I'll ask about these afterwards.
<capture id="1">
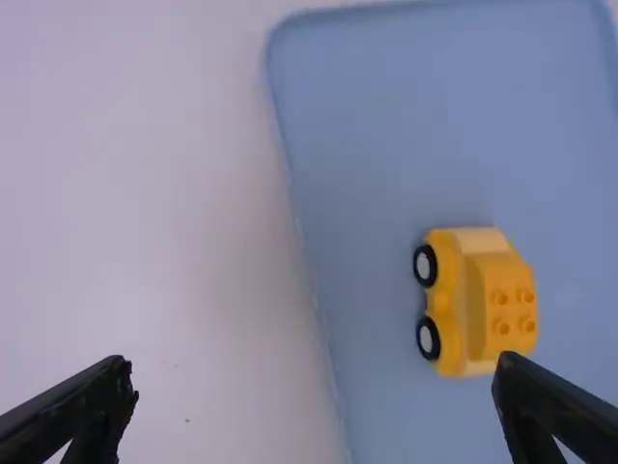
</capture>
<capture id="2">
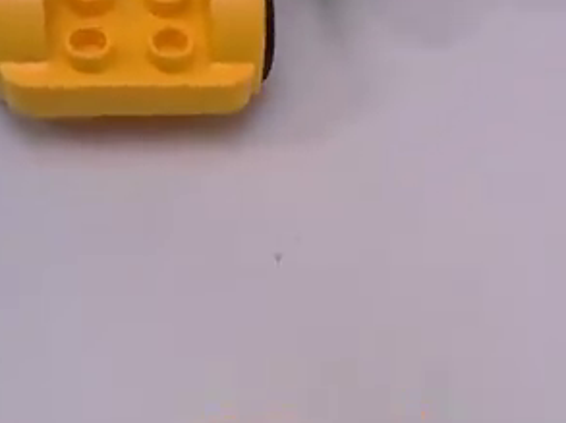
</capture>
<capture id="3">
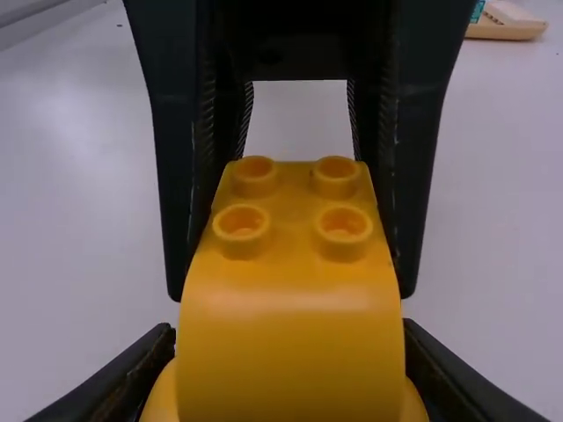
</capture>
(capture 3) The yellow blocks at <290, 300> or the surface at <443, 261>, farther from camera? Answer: surface at <443, 261>
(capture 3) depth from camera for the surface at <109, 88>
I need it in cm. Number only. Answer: 25.6
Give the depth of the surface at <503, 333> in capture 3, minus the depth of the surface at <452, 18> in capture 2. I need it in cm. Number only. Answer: -8.9
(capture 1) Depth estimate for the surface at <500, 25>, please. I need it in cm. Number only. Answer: 27.9
